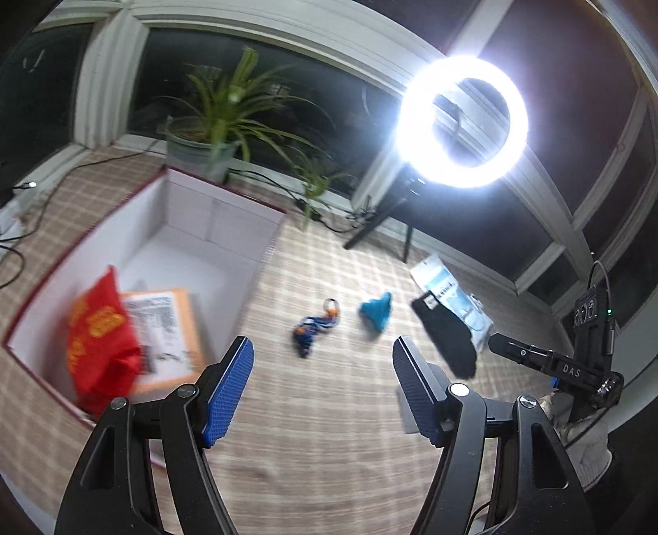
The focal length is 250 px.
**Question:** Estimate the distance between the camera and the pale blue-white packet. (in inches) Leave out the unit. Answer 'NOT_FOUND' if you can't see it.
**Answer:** 21.5

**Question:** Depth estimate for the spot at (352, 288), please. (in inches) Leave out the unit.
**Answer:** 17.3

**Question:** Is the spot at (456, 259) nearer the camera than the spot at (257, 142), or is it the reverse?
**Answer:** spot at (257, 142)

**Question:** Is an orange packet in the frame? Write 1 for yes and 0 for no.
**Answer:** 1

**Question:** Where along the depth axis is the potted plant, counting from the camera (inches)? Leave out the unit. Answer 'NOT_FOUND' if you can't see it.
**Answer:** 11.2

